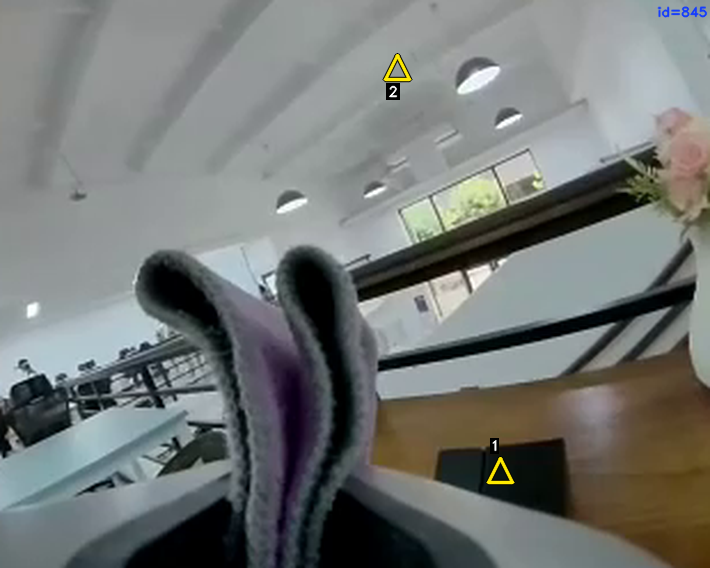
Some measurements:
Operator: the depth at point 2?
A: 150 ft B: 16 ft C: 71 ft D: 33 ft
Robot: B
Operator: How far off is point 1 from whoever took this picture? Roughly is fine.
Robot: 1 ft
